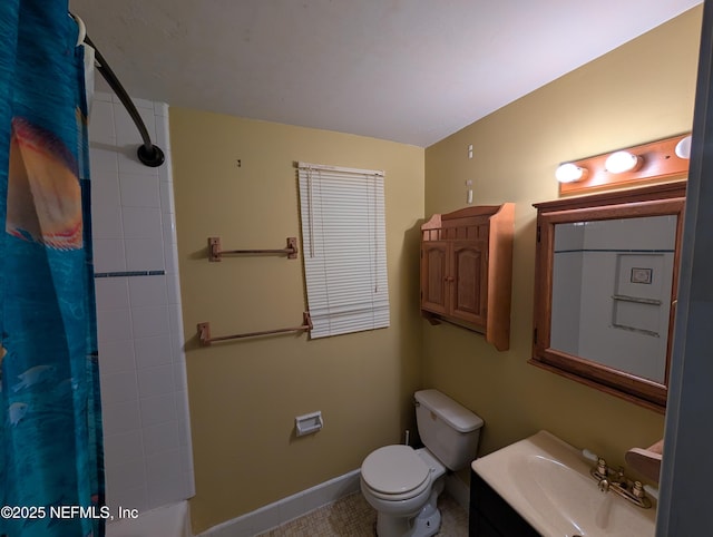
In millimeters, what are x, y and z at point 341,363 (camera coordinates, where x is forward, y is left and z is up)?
(1856, 100, -631)

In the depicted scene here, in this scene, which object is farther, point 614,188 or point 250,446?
point 250,446

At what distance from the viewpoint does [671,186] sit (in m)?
0.85

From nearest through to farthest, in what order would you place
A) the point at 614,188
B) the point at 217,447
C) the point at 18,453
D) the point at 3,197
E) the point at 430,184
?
the point at 3,197 < the point at 18,453 < the point at 614,188 < the point at 217,447 < the point at 430,184

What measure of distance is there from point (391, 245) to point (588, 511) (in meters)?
1.53

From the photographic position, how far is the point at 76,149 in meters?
0.47

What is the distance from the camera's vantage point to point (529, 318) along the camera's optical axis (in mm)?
1362

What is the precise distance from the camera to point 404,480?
1.50 m

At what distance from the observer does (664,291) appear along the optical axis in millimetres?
900

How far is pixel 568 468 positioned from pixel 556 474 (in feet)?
0.18

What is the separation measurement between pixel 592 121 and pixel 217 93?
1608 mm

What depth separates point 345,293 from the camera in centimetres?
183

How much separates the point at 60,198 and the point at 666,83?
5.37 ft

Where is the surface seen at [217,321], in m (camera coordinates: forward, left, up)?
(1.53, 0.76, -0.29)

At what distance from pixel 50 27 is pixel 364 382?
6.48 feet

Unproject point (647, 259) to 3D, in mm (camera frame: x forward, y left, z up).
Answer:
(947, -984, 32)

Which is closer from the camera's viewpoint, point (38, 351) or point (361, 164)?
point (38, 351)

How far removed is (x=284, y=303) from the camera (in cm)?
168

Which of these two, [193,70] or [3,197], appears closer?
[3,197]

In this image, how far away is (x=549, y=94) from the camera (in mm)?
1246

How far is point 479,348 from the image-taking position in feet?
5.42

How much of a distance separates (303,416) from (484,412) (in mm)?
1087

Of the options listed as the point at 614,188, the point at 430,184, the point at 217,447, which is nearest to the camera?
the point at 614,188
